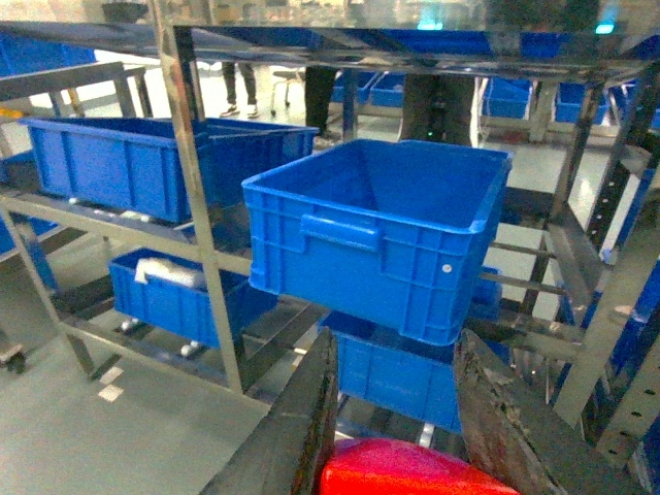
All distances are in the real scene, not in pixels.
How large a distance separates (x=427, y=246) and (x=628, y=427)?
0.495 meters

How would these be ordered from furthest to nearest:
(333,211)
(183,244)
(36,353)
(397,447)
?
1. (36,353)
2. (183,244)
3. (333,211)
4. (397,447)

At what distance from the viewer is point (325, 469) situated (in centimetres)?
6.9

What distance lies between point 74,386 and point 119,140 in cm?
93.1

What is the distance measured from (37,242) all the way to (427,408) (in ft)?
3.622

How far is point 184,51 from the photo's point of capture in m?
0.624

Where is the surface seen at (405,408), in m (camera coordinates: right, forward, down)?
(0.161, 0.956, 0.353)

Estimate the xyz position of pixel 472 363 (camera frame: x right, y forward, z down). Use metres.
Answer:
(0.028, 0.086, 0.022)

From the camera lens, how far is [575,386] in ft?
2.032

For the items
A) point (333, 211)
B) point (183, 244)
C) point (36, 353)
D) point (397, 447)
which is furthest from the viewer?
point (36, 353)

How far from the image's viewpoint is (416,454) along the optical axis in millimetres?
74

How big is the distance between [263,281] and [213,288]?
0.257 metres

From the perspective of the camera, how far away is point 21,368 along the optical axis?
1.410 m

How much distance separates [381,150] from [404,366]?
478 mm

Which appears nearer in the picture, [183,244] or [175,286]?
[183,244]

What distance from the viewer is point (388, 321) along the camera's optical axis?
56.5 cm

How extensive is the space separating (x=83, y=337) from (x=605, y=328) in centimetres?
127.3

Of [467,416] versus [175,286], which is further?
[175,286]

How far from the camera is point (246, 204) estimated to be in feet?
1.907

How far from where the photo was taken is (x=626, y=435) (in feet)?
2.209

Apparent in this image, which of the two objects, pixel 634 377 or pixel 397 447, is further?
pixel 634 377

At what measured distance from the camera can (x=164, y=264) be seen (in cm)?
115.4

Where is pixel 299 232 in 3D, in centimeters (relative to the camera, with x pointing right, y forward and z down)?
(-5.0, 56.0, -3.3)
